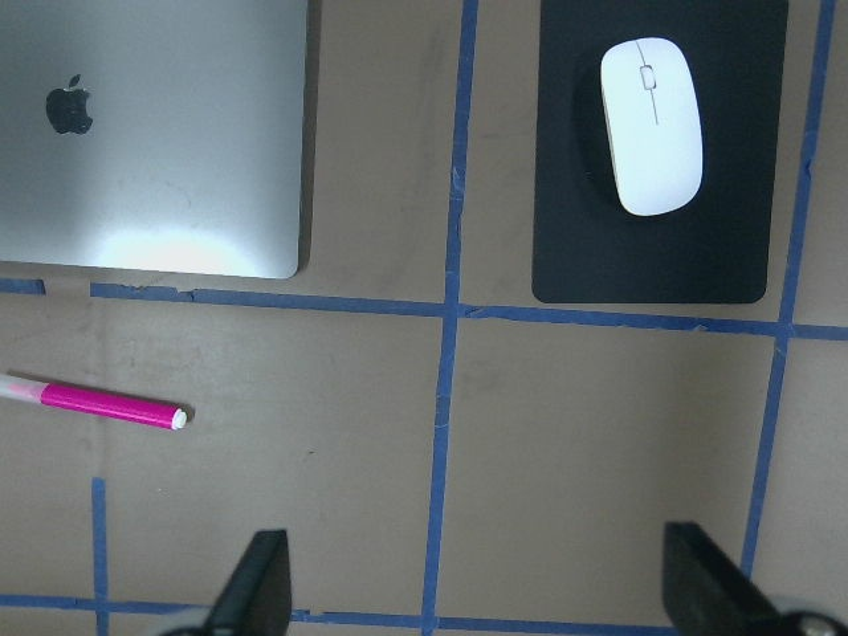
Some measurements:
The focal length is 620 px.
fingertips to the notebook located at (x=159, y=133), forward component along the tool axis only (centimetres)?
26.2 centimetres forward.
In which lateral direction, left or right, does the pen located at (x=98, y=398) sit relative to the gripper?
For the pen located at (x=98, y=398), it's left.
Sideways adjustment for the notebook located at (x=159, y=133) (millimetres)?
About 188 millimetres left, I think.
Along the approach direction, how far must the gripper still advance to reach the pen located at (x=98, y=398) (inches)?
About 10.5 inches.
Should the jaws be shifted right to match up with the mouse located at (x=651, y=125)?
Yes
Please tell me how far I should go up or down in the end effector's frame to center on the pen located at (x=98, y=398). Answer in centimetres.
The TCP, moving up or down in the tool frame to center on the pen located at (x=98, y=398), needs to go 2.8 centimetres down.
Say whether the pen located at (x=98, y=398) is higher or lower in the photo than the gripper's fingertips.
The pen located at (x=98, y=398) is higher in the photo.
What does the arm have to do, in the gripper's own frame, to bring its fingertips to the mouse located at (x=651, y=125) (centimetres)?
Shift 13.0 centimetres right, 15.4 centimetres up and 25.1 centimetres forward.
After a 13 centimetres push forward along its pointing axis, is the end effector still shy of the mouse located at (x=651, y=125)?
Yes
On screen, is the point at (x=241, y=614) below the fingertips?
Yes.
